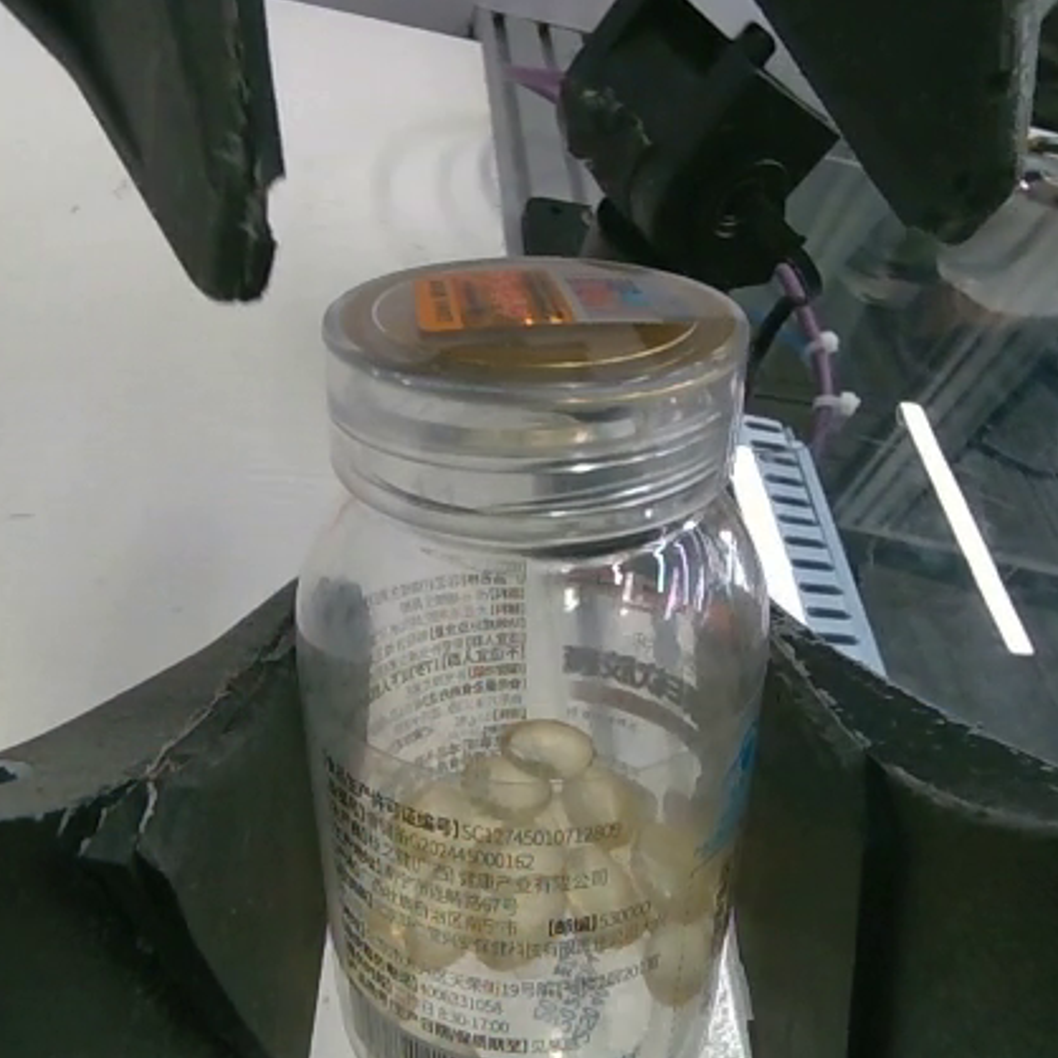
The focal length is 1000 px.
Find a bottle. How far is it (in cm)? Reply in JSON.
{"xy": [535, 603], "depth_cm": 8.6}
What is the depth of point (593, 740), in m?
0.089
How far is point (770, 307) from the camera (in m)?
0.389
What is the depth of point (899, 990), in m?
0.067
